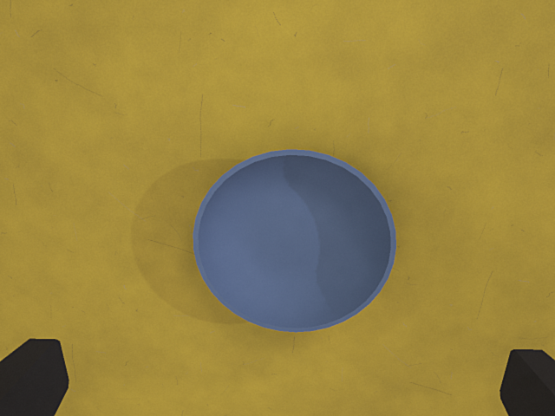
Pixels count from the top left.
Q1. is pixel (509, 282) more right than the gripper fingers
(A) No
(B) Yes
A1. B

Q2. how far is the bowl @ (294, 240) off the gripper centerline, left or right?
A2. 0.2 in right

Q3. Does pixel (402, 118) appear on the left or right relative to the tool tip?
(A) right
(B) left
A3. A

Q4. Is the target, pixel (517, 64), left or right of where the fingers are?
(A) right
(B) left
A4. A

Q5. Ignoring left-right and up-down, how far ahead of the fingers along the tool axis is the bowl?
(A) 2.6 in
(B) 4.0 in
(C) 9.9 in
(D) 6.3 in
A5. D

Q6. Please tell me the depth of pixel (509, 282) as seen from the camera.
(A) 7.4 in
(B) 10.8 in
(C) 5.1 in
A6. B

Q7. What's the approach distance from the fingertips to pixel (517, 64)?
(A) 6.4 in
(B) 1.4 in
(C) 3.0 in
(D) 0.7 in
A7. A

